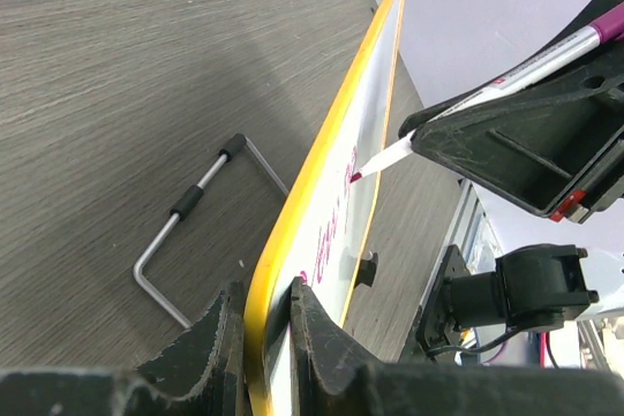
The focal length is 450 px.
Question: How far to the side of the end effector does the marker at (x=622, y=19) lie? I need it in inches. Use signs: + is right.
Answer: +6.2

Question: Looking at this photo, what's the depth of the marker at (x=622, y=19)? I need it in inches.
Answer: 7.8

